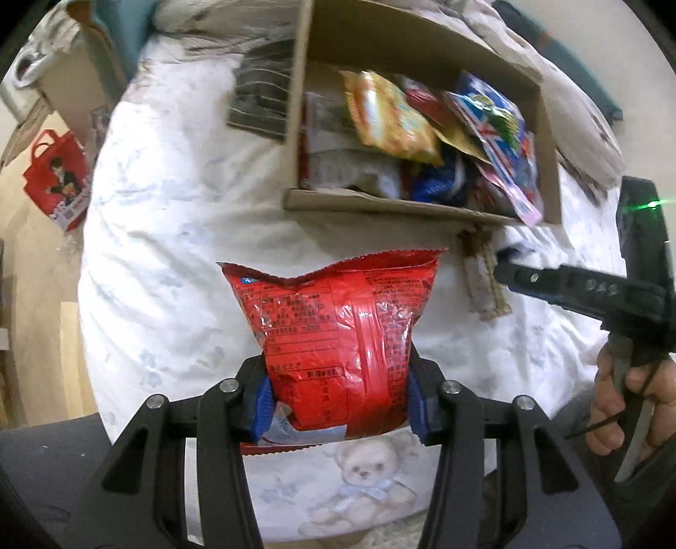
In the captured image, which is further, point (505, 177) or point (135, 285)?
point (505, 177)

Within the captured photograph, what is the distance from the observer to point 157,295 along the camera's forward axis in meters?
0.18

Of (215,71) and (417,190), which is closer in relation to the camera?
(417,190)

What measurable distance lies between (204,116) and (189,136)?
35mm

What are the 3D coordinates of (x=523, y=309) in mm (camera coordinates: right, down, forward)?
(219, 46, 253)

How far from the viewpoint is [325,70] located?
0.22 meters

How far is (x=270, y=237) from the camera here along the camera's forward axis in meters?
0.21

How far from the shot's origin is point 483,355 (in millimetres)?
230

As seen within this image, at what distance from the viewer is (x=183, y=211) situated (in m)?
0.20

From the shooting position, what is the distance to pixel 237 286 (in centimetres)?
10.0

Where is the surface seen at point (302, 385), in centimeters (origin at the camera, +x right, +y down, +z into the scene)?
(-1.3, 3.9, 8.2)

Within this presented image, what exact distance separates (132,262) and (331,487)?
26.3 cm

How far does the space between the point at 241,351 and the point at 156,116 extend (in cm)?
30.3

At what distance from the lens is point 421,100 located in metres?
0.18

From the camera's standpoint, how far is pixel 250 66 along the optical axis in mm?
209

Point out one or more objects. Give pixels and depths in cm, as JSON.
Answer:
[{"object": "cardboard box", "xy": [423, 206], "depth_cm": 15.7}, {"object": "red snack bag", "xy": [338, 341], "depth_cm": 8.7}]

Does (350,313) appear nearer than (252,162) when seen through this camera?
Yes
